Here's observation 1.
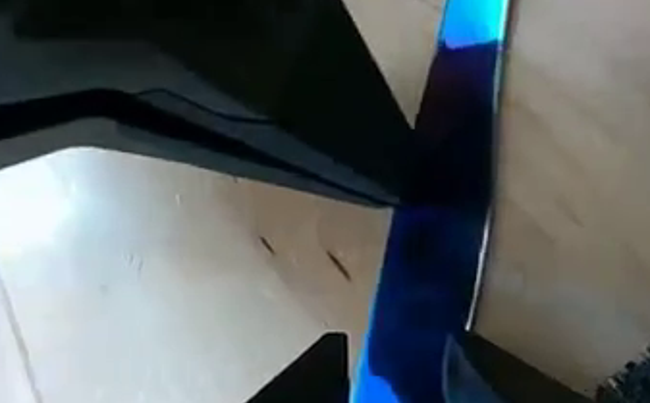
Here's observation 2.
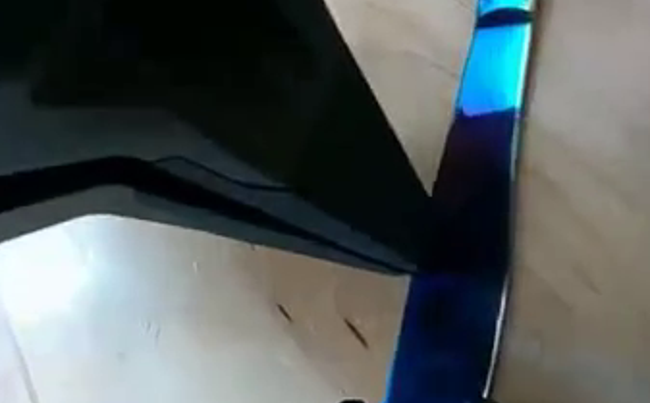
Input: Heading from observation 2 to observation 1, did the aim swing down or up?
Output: Down
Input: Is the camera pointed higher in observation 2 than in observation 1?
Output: Yes
